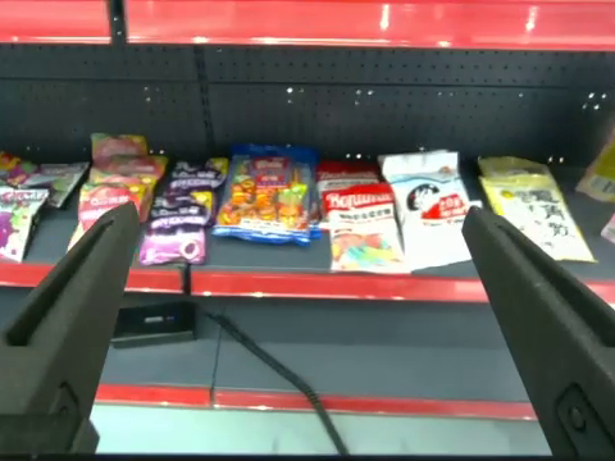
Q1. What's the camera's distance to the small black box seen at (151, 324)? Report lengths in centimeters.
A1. 94.8 centimeters

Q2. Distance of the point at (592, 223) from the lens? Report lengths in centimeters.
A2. 78.2 centimeters

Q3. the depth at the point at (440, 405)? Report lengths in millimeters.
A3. 948 millimeters

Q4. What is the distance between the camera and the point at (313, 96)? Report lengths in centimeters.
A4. 75.1 centimeters

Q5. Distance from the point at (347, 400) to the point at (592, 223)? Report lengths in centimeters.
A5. 58.1 centimeters

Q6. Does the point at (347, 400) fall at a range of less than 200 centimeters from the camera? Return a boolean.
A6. true

